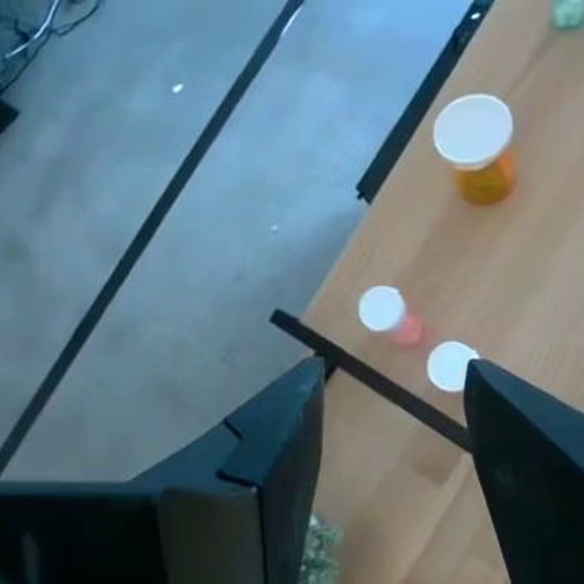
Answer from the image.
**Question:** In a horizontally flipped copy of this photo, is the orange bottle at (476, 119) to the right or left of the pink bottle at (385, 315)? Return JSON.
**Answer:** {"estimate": "left"}

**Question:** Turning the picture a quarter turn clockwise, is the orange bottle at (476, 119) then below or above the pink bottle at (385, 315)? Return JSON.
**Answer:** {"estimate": "below"}

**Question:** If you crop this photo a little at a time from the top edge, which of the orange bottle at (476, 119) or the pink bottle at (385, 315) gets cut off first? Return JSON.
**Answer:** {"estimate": "the orange bottle"}

